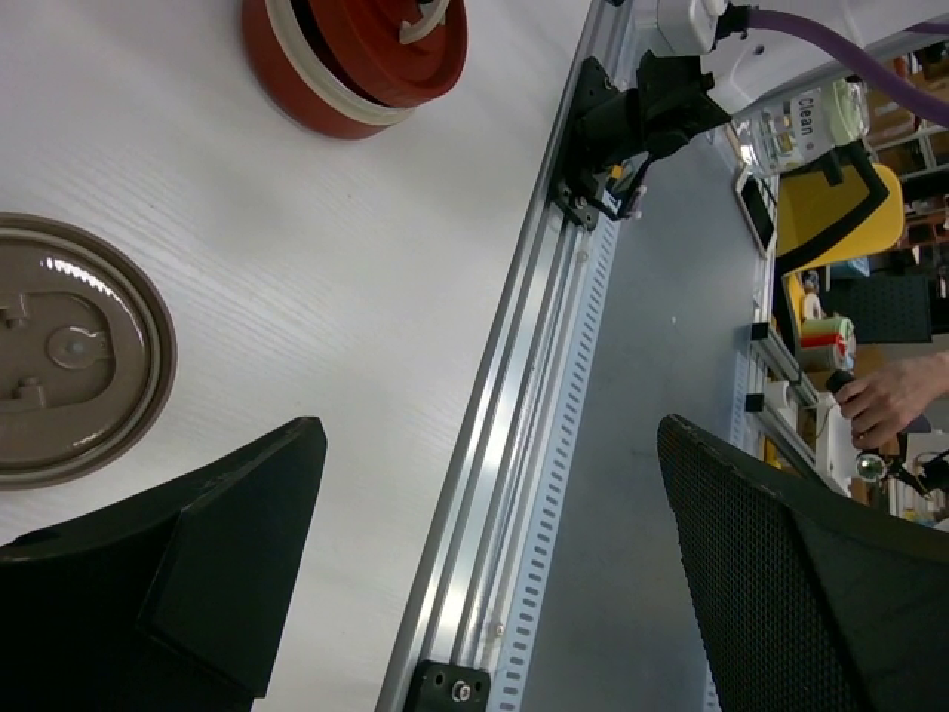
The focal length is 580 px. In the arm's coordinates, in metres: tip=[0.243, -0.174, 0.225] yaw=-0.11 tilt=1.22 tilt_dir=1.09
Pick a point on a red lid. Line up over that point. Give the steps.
Red lid: pixel (404, 74)
Spot straight below the gripper: (200, 450)
Gap right in the picture ≈ 0.065 m
Gap up in the picture ≈ 0.210 m
Picture right, in the arm's axes = (cos(yaw), sin(yaw)) = (cos(-0.11), sin(-0.11)) = (0.994, -0.110)
Picture up, in the arm's axes = (-sin(yaw), cos(yaw)) = (0.110, 0.994)
Move = gap right × picture right + gap up × picture up = 0.065 × (0.994, -0.110) + 0.210 × (0.110, 0.994) = (0.088, 0.202) m
Goal = tip + move = (0.243, -0.174) + (0.088, 0.202) = (0.331, 0.028) m
Distance to move = √(0.088² + 0.202²) = 0.220 m
Lined up already (within 0.02 m)? 0.220 ≥ 0.02, so no
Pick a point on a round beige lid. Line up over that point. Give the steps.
Round beige lid: pixel (86, 334)
Spot straight below the gripper: (200, 450)
Gap right in the picture ≈ -0.058 m
Gap up in the picture ≈ 0.052 m
Picture right, in the arm's axes = (cos(yaw), sin(yaw)) = (cos(-0.11), sin(-0.11)) = (0.994, -0.110)
Picture up, in the arm's axes = (-sin(yaw), cos(yaw)) = (0.110, 0.994)
Move = gap right × picture right + gap up × picture up = -0.058 × (0.994, -0.110) + 0.052 × (0.110, 0.994) = (-0.052, 0.058) m
Goal = tip + move = (0.243, -0.174) + (-0.052, 0.058) = (0.191, -0.116) m
Distance to move = √((-0.052)² + 0.058²) = 0.078 m
Lined up already (within 0.02 m)? 0.078 ≥ 0.02, so no
